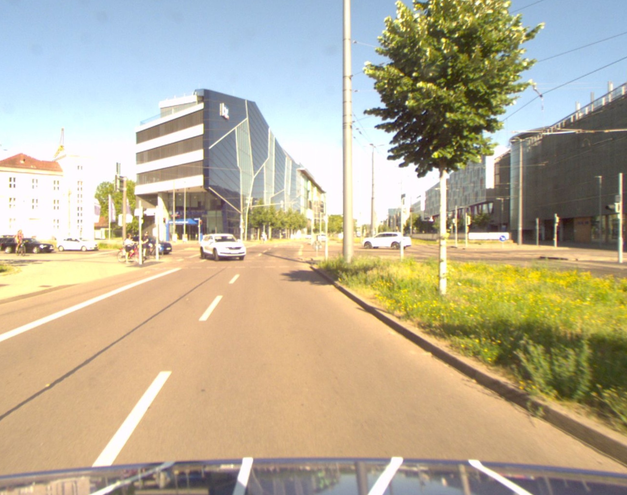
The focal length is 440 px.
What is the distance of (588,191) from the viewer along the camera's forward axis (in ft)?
270

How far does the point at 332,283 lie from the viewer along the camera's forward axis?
14.2m

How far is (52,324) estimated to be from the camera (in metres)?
7.79

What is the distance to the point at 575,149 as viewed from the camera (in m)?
87.2

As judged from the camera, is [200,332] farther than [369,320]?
No

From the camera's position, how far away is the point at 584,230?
84.9m

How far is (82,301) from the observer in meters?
10.5

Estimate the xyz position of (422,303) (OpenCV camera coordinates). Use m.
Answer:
(2.23, 1.19, 10.00)

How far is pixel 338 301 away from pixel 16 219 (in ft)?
256

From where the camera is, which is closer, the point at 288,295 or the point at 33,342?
the point at 33,342

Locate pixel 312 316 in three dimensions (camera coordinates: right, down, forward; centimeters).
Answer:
(-11, 140, 917)

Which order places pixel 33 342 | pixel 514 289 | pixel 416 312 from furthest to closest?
1. pixel 514 289
2. pixel 416 312
3. pixel 33 342

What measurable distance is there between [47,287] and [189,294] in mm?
4597

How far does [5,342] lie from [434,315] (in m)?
7.03

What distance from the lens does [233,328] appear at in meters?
7.70

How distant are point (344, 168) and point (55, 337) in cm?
1349

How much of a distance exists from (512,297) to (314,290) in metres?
5.13

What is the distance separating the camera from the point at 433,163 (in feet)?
28.3

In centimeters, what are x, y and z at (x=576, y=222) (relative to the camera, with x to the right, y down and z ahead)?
(4622, -468, 8784)

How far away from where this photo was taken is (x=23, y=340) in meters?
6.54

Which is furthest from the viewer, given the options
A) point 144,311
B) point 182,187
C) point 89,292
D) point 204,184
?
point 182,187

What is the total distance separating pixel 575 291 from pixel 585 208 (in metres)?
83.3

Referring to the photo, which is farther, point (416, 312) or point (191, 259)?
point (191, 259)
